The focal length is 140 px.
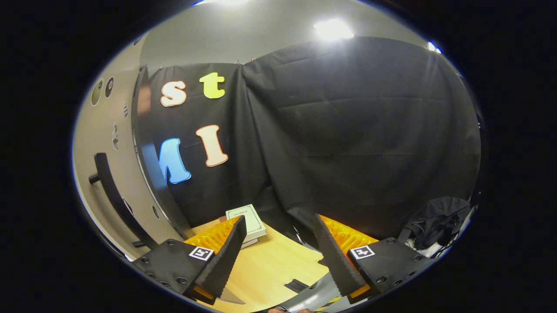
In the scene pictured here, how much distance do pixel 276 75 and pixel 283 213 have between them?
1.282 m

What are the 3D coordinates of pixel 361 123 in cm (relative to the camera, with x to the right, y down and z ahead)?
(45.4, -23.0, 64.6)

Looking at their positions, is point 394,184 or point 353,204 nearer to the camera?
point 394,184

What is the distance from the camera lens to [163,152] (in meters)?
0.615

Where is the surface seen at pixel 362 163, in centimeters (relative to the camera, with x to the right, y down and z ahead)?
(48.9, 2.2, 70.7)

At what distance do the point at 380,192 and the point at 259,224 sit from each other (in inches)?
29.05

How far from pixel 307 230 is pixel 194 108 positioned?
1.393 metres

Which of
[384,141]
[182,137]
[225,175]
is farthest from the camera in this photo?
[225,175]

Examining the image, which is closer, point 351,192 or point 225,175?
point 351,192

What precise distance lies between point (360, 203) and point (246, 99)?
118.3 centimetres

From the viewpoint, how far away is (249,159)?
3.317 feet

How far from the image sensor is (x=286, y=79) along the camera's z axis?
31.80 inches

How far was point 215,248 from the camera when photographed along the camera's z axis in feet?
0.251

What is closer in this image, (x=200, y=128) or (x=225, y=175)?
(x=200, y=128)

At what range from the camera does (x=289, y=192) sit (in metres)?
1.030

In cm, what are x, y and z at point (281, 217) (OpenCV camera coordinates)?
(2.5, 59.3, 115.8)

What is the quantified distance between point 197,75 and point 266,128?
2.455 ft

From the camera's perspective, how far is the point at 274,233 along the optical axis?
0.670m

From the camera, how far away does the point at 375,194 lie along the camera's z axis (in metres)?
0.695

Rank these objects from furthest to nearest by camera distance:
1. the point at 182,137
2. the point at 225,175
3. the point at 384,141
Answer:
the point at 225,175, the point at 182,137, the point at 384,141

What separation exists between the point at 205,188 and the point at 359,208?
41.48 inches

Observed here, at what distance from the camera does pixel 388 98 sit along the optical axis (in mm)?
499

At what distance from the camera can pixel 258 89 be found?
3.029 ft
